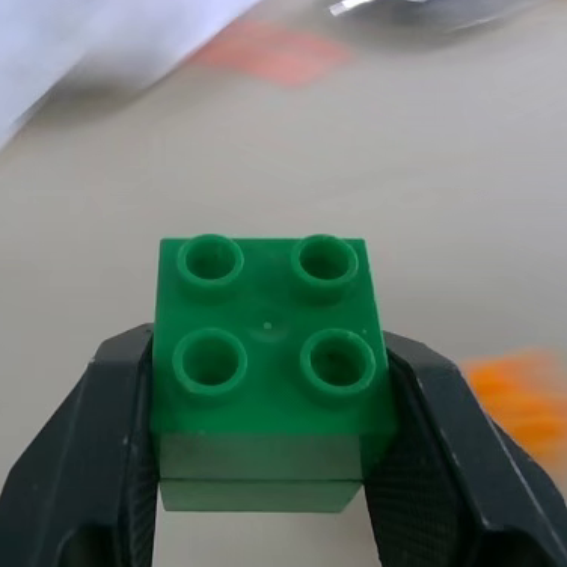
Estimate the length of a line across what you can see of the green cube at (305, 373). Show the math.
True size ≈ 3.1 cm
Edge pixels: (154, 373), (388, 373)
Size in the image = 388 − 154 = 234 px
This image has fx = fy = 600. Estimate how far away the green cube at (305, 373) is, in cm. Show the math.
Distance = focal length × true size ÷ size in the image = 600 × 3.1 ÷ 234 = 7.9 cm
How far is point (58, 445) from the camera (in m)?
0.07
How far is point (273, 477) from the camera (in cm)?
8.8
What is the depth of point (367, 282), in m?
0.09
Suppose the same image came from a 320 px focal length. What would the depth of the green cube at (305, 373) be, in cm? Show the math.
Distance = focal length × true size ÷ size in the image = 320 × 3.1 ÷ 234 = 4.2 cm
